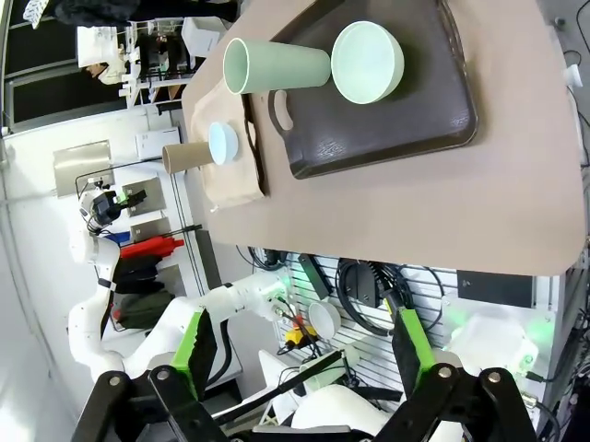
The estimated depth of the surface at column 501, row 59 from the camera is 12 inches.
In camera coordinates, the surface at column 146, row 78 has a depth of 105 inches.
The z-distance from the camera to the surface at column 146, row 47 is 101 inches.
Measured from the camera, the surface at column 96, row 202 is 34 inches away.
